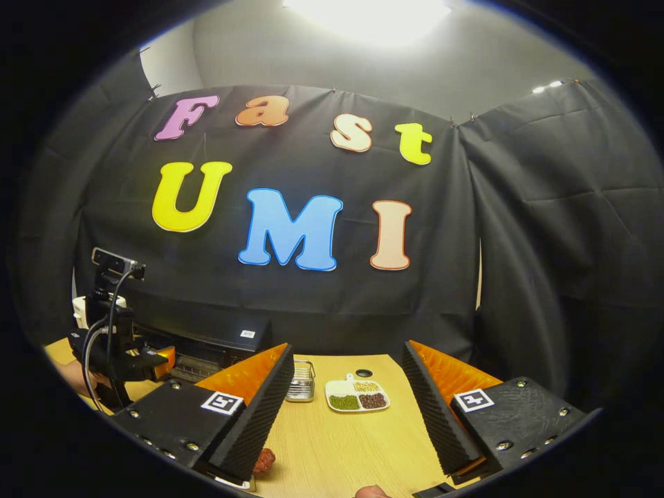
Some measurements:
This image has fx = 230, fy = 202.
Is the surface at (482, 158) out past 70 inches from the camera?
nope
What's the depth of the surface at (464, 251) in this frame?
About 32.7 inches.
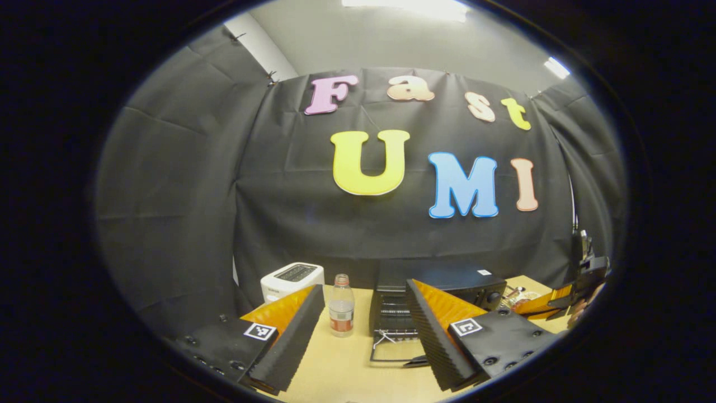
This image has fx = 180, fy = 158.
Is the surface at (448, 151) out past 50 inches from the camera?
nope
What's the depth of the surface at (298, 321) in this frame?
About 3.2 inches.
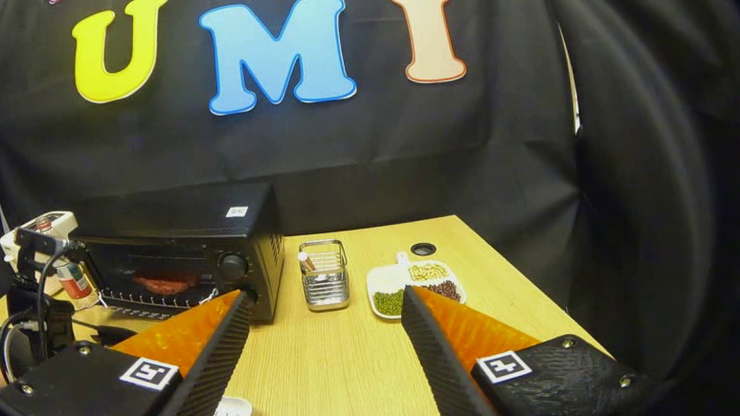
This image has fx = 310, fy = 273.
Is the surface at (148, 146) out past 10 inches from the camera?
yep
What's the depth of the surface at (421, 246) in this frame?
About 25.1 inches.
